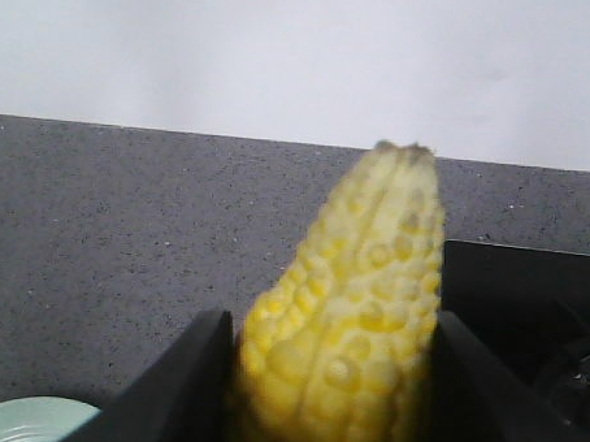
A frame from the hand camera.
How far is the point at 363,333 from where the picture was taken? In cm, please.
around 10.0cm
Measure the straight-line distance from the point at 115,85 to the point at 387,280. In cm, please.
around 59.0cm
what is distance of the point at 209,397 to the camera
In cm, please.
around 9.8cm
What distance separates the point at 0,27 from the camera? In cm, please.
around 61.2cm
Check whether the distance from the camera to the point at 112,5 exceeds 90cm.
no
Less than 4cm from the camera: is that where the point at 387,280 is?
no
